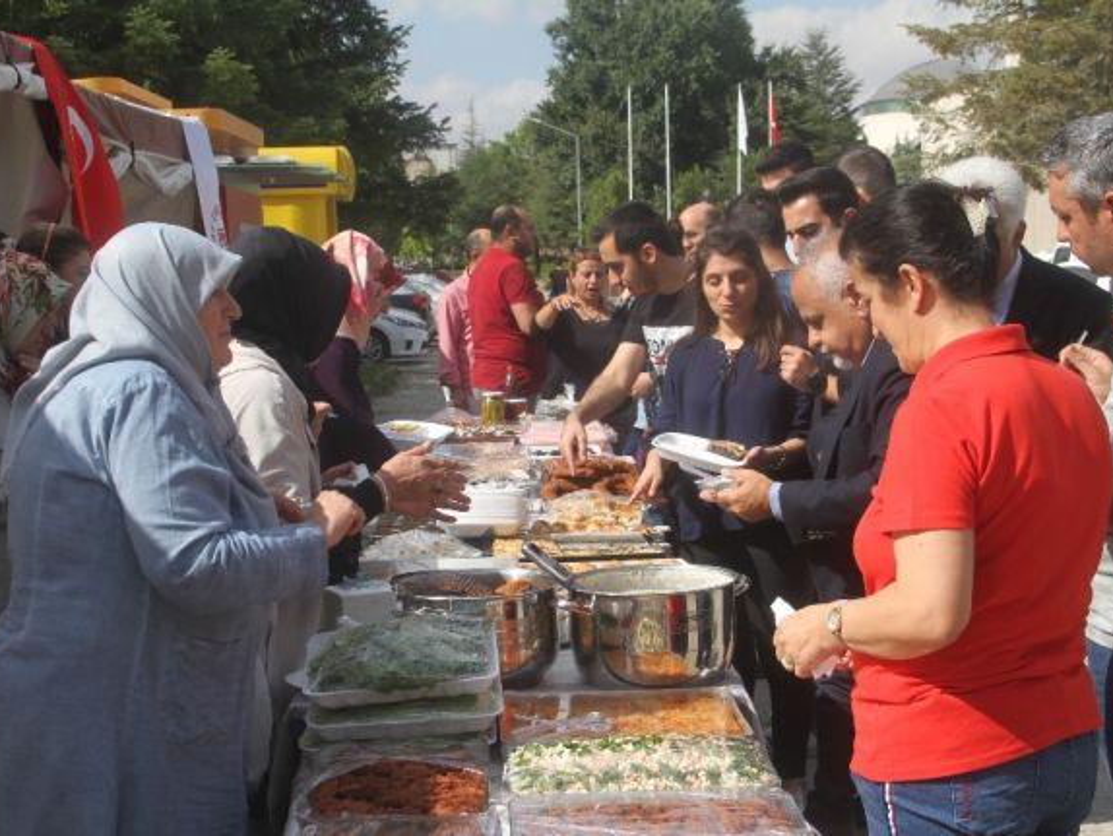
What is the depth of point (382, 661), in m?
2.336
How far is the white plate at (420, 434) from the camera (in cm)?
541.0
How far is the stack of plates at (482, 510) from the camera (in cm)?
389.3
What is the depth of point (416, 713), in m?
2.334
